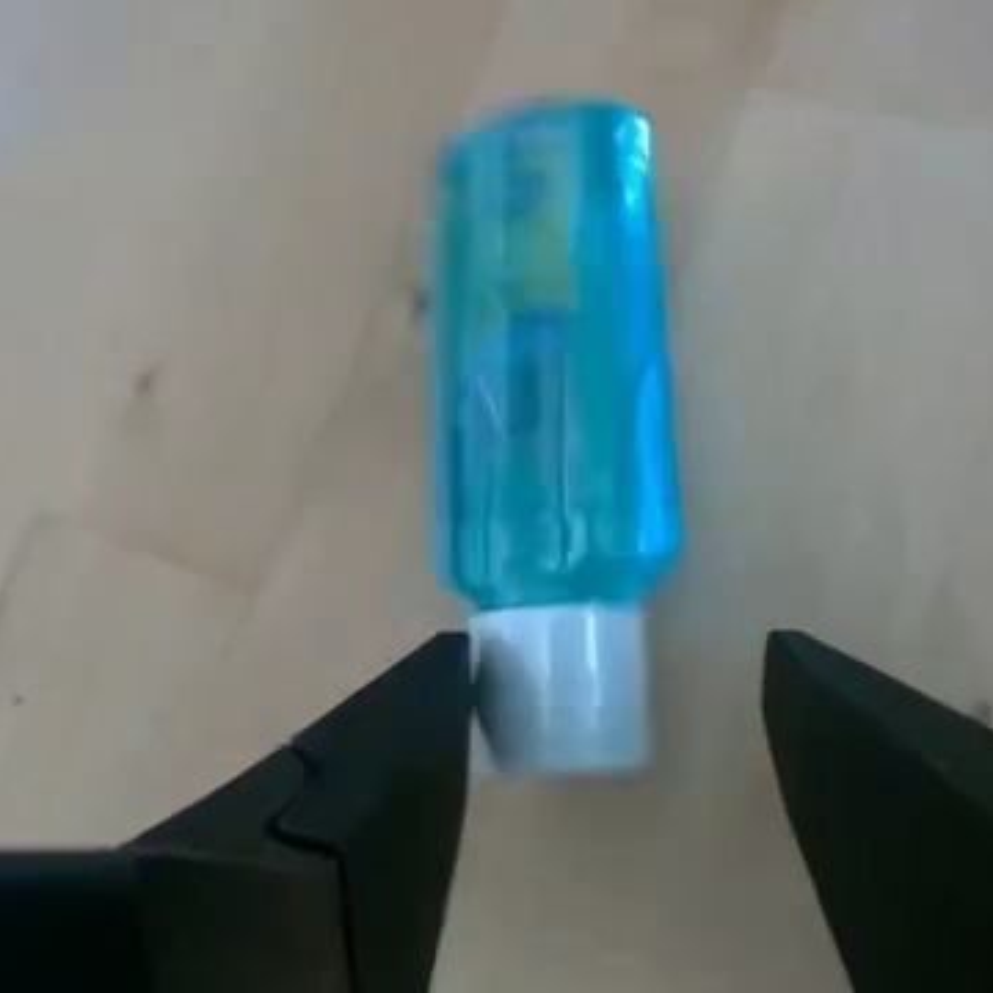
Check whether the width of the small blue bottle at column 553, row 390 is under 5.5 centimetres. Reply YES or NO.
YES

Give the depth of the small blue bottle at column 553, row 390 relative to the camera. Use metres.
roughly 0.109 metres

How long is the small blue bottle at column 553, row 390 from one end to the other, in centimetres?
roughly 8.4 centimetres

